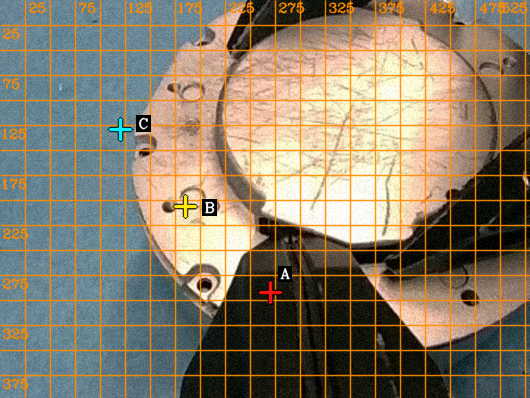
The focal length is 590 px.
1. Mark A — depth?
3.0 inches
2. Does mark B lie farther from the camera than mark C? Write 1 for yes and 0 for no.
0
